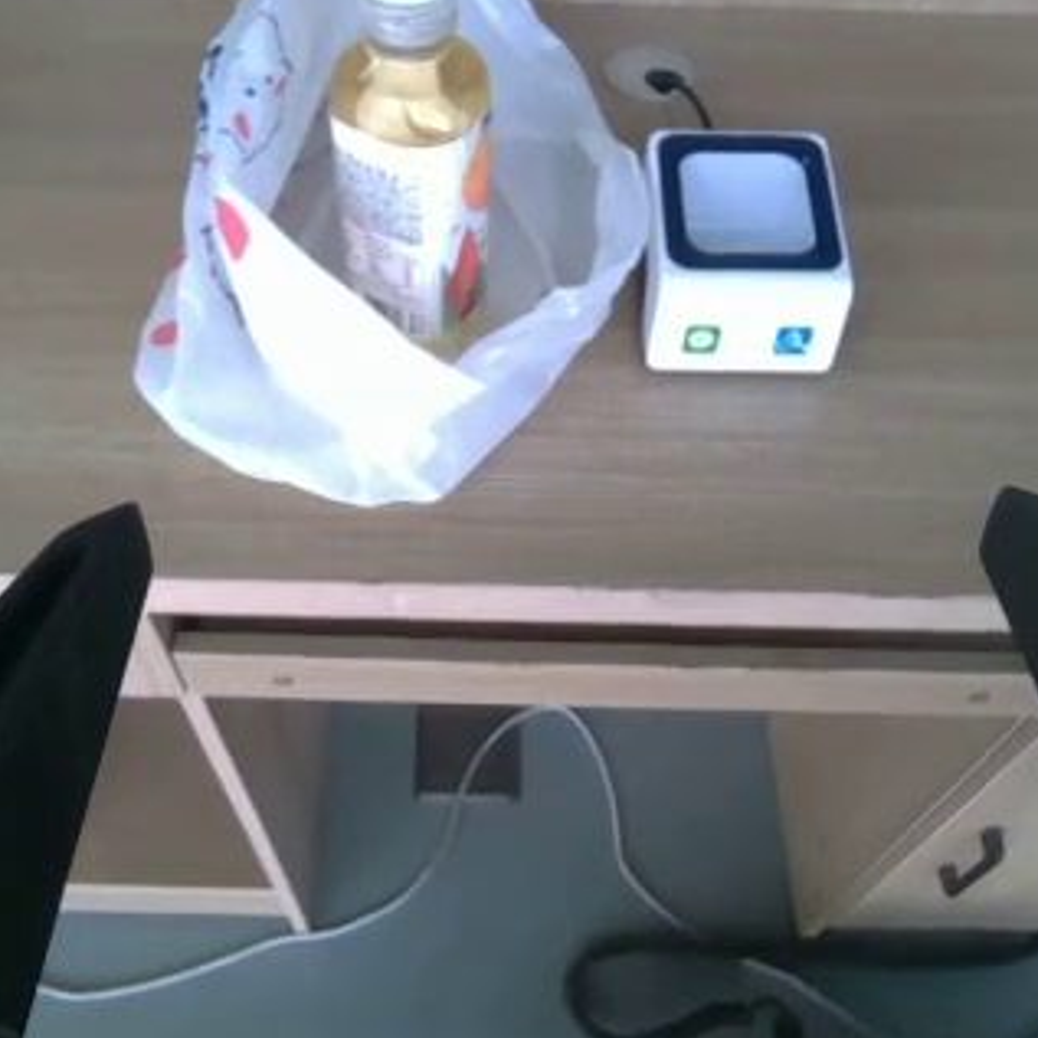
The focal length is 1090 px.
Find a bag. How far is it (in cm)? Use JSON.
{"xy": [283, 378], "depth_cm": 47.0}
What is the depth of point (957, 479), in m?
0.514
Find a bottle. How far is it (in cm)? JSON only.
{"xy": [414, 73], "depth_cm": 43.6}
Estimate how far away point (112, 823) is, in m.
1.055
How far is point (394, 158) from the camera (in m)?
0.456
